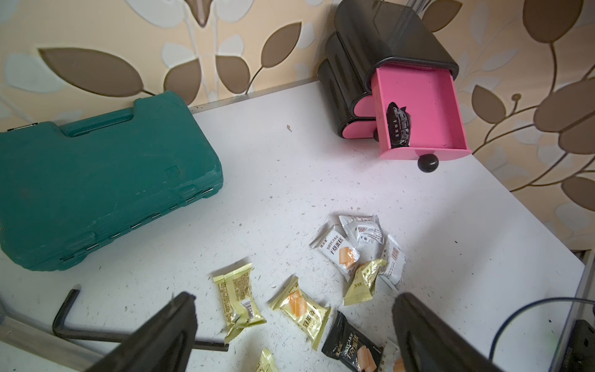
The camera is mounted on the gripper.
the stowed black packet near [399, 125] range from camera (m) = 0.339
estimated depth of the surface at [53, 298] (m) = 0.248
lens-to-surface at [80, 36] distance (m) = 0.277
